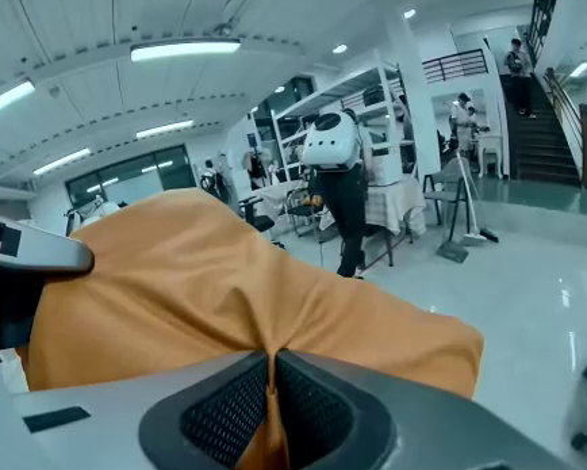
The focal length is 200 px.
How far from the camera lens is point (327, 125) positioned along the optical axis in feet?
3.827

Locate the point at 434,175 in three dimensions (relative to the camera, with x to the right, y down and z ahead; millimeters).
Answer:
(1616, -692, 2105)

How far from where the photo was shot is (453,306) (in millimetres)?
1098

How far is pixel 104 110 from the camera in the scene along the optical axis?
90.88 inches

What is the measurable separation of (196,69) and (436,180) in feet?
12.017

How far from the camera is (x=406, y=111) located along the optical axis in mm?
2091

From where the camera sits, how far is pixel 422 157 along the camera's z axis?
85.58 inches

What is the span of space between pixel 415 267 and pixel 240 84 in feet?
14.314

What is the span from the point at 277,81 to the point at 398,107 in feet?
8.758

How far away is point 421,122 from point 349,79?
3.113 feet

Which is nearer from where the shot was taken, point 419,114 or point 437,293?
point 437,293

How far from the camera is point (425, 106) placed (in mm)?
1991

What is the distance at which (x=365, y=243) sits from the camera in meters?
2.226

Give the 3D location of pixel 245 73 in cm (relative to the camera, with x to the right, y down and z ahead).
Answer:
(-80.4, -297.1, 319.1)

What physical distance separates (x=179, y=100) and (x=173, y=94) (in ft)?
1.202

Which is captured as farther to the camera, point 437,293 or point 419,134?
point 419,134

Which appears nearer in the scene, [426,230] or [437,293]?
[437,293]

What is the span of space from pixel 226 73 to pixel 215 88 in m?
0.553

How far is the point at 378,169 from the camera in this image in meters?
1.690

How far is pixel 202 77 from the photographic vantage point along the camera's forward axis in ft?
9.313

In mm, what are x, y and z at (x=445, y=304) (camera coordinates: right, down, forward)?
(996, 425, 1140)
